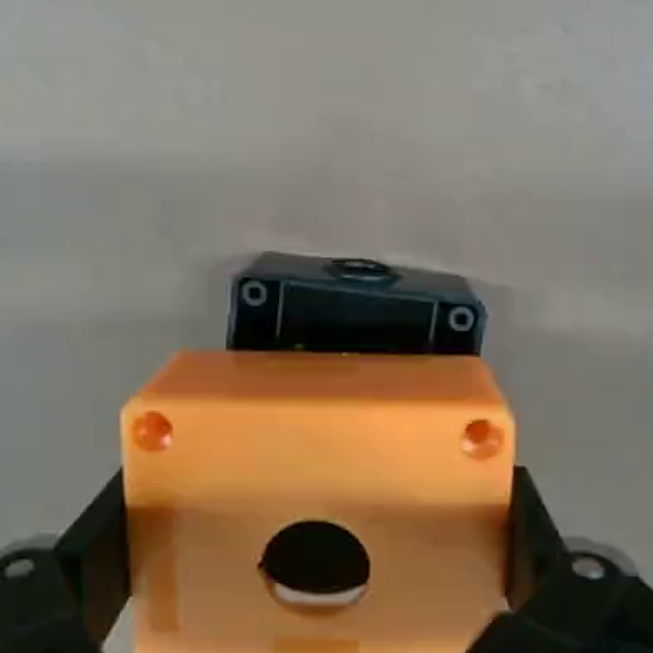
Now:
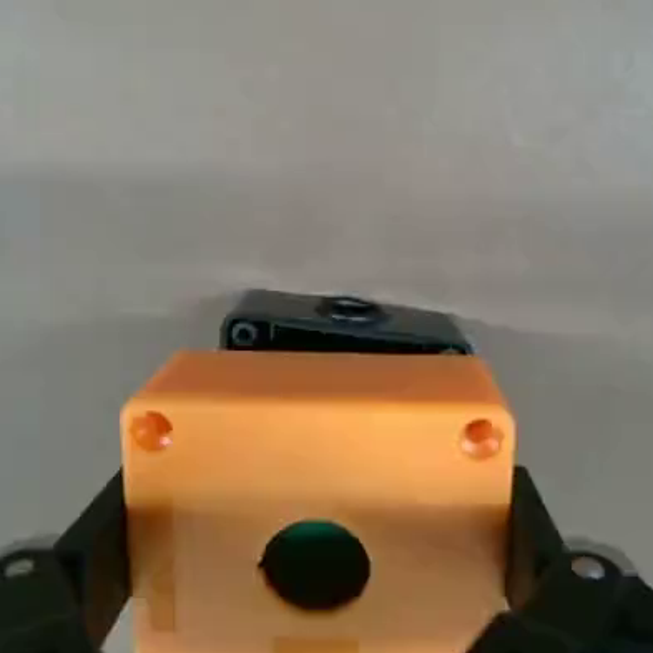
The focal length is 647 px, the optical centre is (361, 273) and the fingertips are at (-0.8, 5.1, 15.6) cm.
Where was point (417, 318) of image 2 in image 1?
[429, 279]
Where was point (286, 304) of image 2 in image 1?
[297, 266]
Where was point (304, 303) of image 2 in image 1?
[315, 264]
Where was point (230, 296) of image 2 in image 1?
[240, 258]
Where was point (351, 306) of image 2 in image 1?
[362, 267]
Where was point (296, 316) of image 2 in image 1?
[307, 276]
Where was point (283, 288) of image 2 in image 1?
[293, 250]
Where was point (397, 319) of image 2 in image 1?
[409, 280]
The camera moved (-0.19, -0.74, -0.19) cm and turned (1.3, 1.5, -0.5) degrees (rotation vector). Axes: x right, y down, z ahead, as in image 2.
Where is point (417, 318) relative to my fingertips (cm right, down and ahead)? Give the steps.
Same point in image 1: (429, 279)
Lens distortion: small
With the camera's turn undone = (429, 279) rotated by (-1.3, -1.5, 0.5) degrees = (412, 294)
Parallax in y = 294 - 318 = -24 px
Pixels from centre = 294 - 273 = 21 px
Depth = (focal length · move down - pixels from centre · move ahead) / parallax = (647 · (-0.74) - 21 · (-0.19)) / (-24) = (-478.78 - (-3.99)) / (-24) = -474.79 / (-24) = 19.8 cm
Right of the camera = (x - centre x) · depth / focal length = (417 - 361) · 19.8 / 647 = 1.7 cm
Down from the camera = (y - centre y) · depth / focal length = (318 - 273) · 19.8 / 647 = 1.4 cm
From the fingertips = (right, down, depth) - fingertips = (1.7, 1.4, 19.8) - (-0.8, 5.1, 15.6) = (2.5, -3.7, 4.2) cm
Between the fingers? no
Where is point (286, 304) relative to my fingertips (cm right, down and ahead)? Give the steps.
Same point in image 1: (297, 266)
Lens distortion: small
With the camera's turn undone = (297, 266) rotated by (-1.3, -1.5, 0.5) degrees = (280, 280)
Parallax in y = 280 - 304 = -24 px
Pixels from centre = 280 - 273 = 7 px
Depth = (focal length · move down - pixels from centre · move ahead) / parallax = (647 · (-0.74) - 7 · (-0.19)) / (-24) = (-478.78 - (-1.33)) / (-24) = -477.45 / (-24) = 19.9 cm
Right of the camera = (x - centre x) · depth / focal length = (286 - 361) · 19.9 / 647 = -2.3 cm
Down from the camera = (y - centre y) · depth / focal length = (304 - 273) · 19.9 / 647 = 1.0 cm
From the fingertips = (right, down, depth) - fingertips = (-2.3, 1.0, 19.9) - (-0.8, 5.1, 15.6) = (-1.5, -4.1, 4.3) cm
Between the fingers? no
